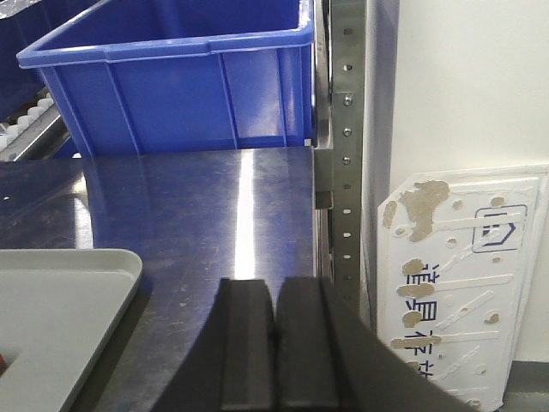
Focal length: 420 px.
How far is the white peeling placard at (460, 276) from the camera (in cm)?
83.7
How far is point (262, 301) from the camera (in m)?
0.102
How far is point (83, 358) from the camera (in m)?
0.270
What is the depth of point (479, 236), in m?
0.792
